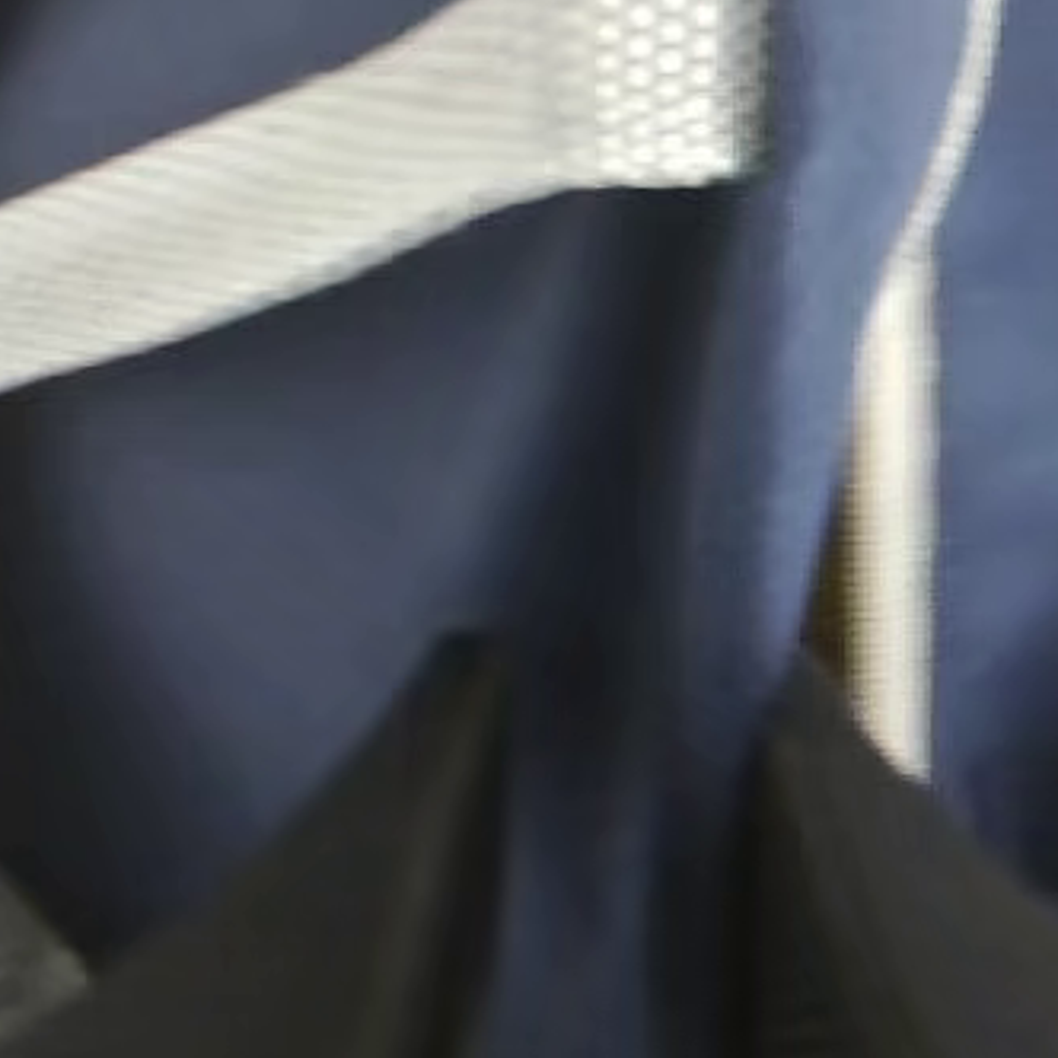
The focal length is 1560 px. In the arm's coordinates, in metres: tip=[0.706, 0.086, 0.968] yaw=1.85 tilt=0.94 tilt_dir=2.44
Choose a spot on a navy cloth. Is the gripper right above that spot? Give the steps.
Navy cloth: pixel (399, 425)
Where the gripper would land: (624, 793)
Gap right in the picture: about -0.008 m
Gap up in the picture: about 0.028 m
Picture right, in the arm's axes = (cos(yaw), sin(yaw)) = (cos(1.85), sin(1.85)) = (-0.276, 0.961)
Picture up, in the arm's axes = (-sin(yaw), cos(yaw)) = (-0.961, -0.276)
Move = gap right * picture right + gap up * picture up = -0.008 * (-0.276, 0.961) + 0.028 * (-0.961, -0.276) = (-0.025, -0.015) m
Target = tip + move = (0.706, 0.086) + (-0.025, -0.015) = (0.681, 0.071) m
Length of the move = sqrt((-0.025)^2 + (-0.015)^2) = 0.029 m
Lined up (within 0.02 m)? 0.029 >= 0.02, so no
